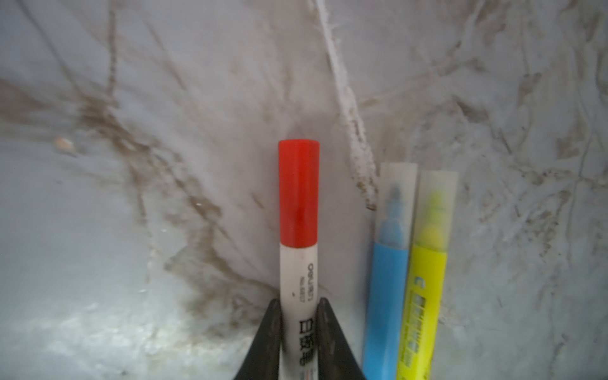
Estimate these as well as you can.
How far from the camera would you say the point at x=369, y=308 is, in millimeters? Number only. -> 104
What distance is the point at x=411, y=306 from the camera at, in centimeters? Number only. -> 10
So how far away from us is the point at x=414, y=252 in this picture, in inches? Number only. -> 4
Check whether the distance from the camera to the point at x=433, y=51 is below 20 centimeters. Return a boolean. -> true
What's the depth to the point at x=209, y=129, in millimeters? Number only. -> 83
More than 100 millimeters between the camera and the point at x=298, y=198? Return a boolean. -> false
